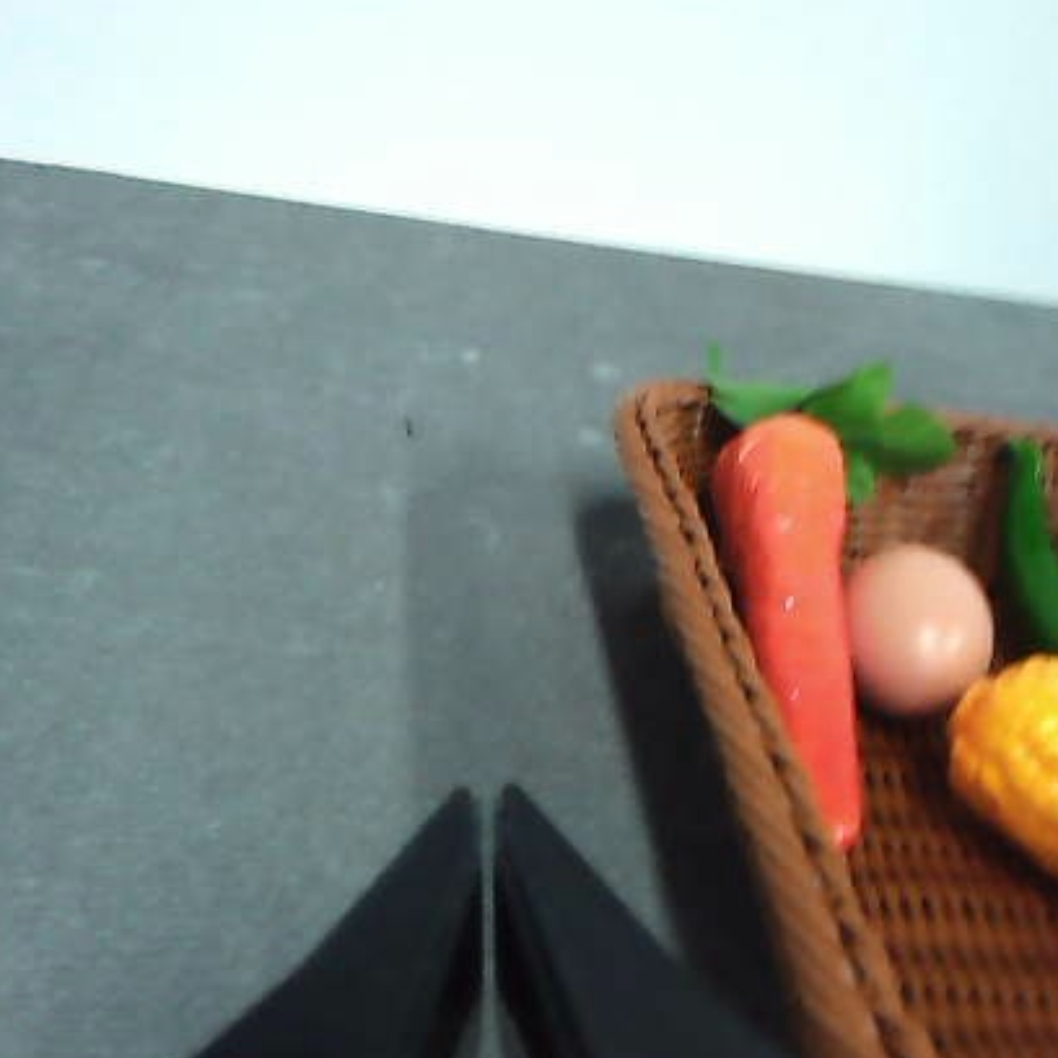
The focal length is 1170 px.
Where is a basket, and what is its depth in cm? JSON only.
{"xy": [973, 1007], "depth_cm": 26.0}
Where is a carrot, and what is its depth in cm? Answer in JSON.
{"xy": [776, 481], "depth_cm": 34.5}
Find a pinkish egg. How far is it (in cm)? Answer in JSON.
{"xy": [921, 618], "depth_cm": 32.3}
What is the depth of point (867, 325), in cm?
67.9
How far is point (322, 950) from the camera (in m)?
0.088
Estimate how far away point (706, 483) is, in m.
0.386
